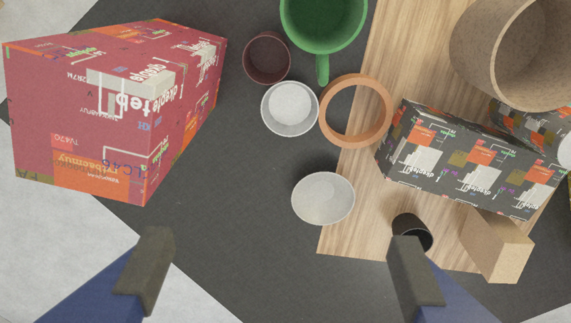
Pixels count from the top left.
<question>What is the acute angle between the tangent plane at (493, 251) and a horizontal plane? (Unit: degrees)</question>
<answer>~90°</answer>
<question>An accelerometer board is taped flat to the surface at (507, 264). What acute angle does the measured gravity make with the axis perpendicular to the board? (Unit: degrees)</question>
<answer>~0°</answer>
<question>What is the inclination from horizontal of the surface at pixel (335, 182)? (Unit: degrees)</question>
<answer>~36°</answer>
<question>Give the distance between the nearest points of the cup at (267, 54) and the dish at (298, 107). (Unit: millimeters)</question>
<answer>~7 millimeters</answer>
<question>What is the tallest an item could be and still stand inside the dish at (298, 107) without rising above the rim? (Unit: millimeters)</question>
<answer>~20 millimeters</answer>
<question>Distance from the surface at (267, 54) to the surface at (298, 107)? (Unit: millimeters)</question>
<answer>~77 millimeters</answer>
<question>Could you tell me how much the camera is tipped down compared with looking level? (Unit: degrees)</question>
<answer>~63°</answer>
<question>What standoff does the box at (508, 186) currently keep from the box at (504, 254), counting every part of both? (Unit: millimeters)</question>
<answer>~16 millimeters</answer>
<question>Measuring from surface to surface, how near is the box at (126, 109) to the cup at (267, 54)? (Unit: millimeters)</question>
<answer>~27 millimeters</answer>
